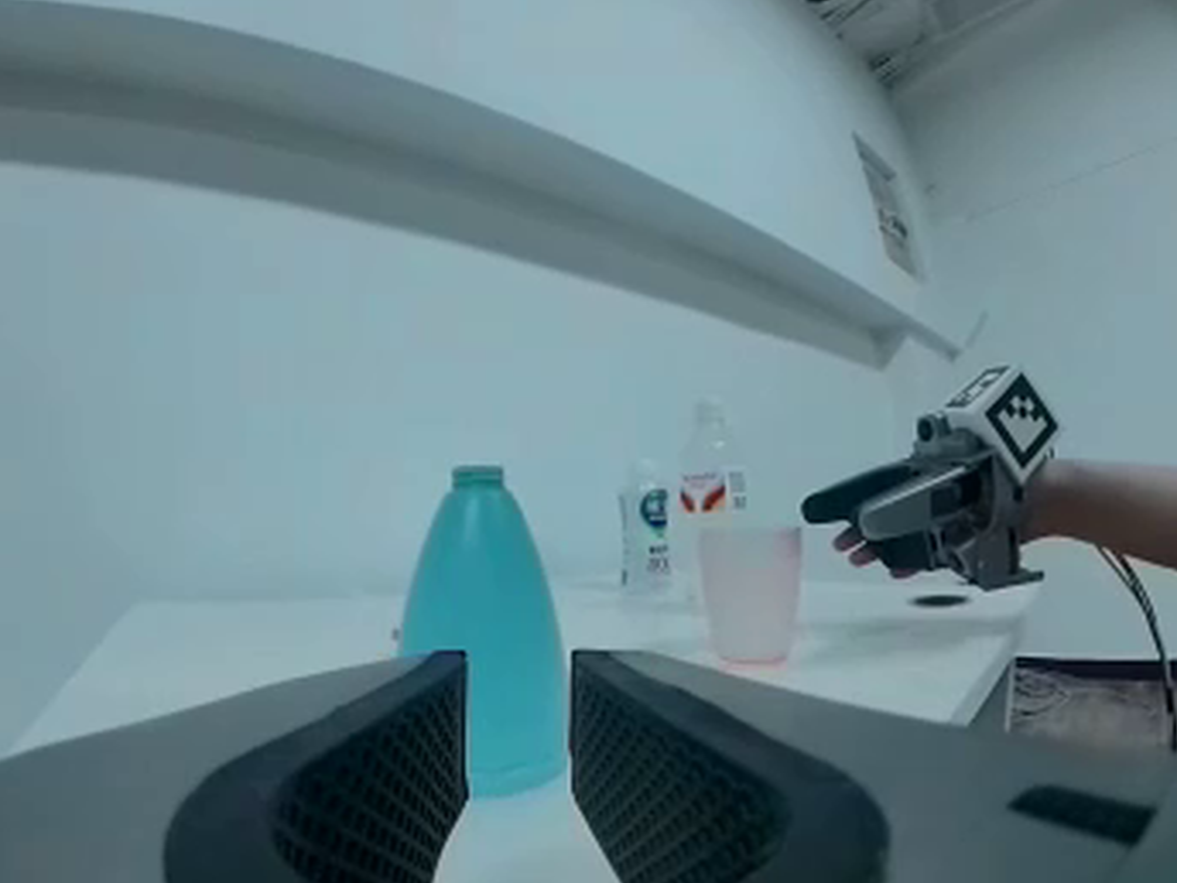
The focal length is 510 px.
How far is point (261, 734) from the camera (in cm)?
7.4
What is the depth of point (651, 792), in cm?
8.5
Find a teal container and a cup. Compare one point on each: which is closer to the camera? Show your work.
Teal container: pixel (480, 597), depth ≈ 21.1 cm
Cup: pixel (754, 566), depth ≈ 33.5 cm
Depths: 21.1 < 33.5
Answer: teal container
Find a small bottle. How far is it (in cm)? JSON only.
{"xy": [644, 504], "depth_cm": 66.8}
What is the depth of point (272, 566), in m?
0.644
